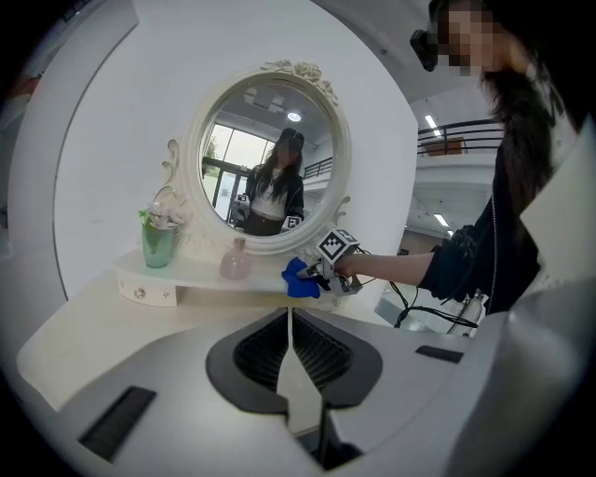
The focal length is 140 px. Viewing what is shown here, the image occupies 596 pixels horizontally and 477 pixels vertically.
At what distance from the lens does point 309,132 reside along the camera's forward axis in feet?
1.425

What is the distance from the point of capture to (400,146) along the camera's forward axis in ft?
1.981

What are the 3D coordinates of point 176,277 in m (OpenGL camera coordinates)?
(-0.274, -0.088, -0.260)

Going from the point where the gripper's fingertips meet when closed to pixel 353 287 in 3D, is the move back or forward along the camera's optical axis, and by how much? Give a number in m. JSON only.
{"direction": "forward", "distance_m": 0.211}

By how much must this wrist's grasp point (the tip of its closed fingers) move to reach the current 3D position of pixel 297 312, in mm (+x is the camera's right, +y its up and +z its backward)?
(-7, -1, 14)

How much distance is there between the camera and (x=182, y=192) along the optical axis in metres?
0.300

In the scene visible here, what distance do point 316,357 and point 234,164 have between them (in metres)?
0.464

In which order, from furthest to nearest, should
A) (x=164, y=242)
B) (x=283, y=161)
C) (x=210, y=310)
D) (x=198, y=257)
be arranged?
1. (x=283, y=161)
2. (x=198, y=257)
3. (x=210, y=310)
4. (x=164, y=242)

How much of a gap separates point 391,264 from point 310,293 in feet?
0.744

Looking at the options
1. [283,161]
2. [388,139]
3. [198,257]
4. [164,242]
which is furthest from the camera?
[388,139]

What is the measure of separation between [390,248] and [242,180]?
84.0cm

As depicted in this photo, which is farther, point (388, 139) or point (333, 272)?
point (388, 139)

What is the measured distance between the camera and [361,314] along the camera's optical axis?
475 millimetres

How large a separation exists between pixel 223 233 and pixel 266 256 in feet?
0.503

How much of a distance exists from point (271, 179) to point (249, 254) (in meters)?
0.251

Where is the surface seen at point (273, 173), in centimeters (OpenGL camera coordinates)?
(-7.2, 21.0, -42.5)

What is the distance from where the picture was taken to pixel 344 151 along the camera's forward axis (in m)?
0.454

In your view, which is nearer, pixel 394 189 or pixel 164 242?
pixel 164 242

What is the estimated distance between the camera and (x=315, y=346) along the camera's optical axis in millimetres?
76

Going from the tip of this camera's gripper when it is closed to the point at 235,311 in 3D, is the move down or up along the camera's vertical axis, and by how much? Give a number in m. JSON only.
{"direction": "down", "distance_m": 0.145}

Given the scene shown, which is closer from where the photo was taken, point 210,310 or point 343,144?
point 210,310

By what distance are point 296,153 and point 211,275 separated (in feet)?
1.503

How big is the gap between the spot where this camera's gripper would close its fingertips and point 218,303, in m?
0.350

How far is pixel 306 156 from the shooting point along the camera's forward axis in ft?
1.491

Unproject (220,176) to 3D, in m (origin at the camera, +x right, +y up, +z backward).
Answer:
(-0.222, 0.183, -0.364)

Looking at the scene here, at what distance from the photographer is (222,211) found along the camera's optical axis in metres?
0.388

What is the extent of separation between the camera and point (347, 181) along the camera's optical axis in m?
0.488
